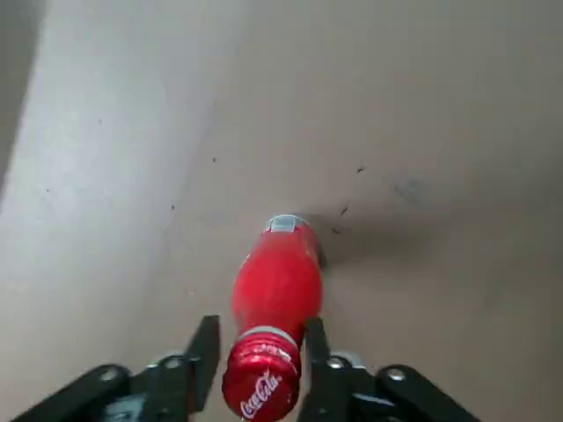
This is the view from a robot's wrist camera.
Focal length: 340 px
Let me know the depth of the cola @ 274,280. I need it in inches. Approximately 6.6 in.
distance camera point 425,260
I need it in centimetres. Approximately 29.2 cm.
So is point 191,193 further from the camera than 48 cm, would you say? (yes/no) No.
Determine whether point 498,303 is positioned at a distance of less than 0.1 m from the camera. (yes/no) No.
